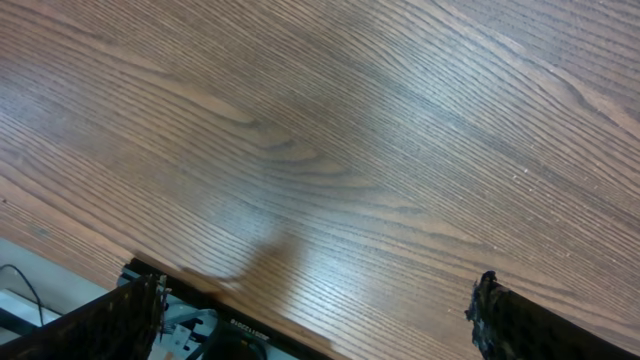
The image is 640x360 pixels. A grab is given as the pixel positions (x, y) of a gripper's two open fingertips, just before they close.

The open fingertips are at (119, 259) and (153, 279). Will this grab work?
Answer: Yes

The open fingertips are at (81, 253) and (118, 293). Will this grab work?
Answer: No

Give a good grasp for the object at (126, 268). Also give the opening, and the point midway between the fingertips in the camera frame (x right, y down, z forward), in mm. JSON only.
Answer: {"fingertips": [[115, 247], [151, 288]], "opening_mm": 62, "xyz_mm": [-212, 99, 365]}

